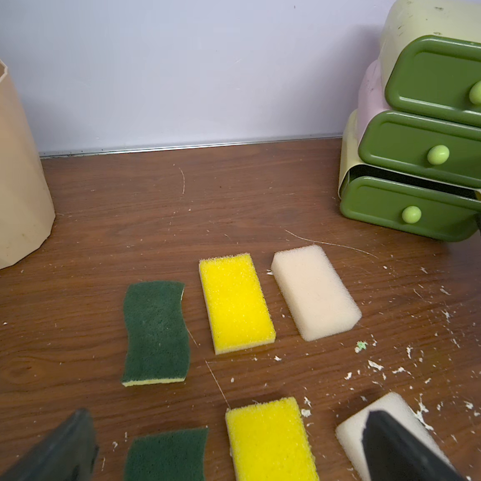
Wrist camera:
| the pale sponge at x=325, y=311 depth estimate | 33.3 centimeters |
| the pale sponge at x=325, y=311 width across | 7.6 centimeters |
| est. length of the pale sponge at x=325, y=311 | 11.2 centimeters |
